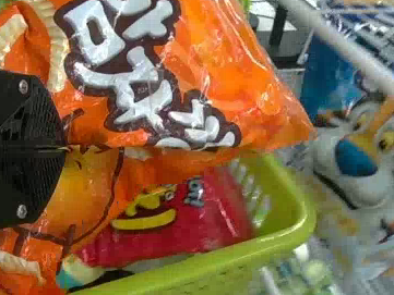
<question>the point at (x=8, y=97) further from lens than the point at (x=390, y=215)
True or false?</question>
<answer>false</answer>
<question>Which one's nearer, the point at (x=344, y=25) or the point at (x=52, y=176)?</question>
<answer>point at (x=52, y=176)</answer>
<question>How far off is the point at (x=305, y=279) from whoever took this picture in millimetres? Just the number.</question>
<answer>726</answer>
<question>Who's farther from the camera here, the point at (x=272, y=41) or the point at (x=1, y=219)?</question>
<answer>point at (x=272, y=41)</answer>
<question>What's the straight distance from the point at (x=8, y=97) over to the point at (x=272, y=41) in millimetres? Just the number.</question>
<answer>2460</answer>
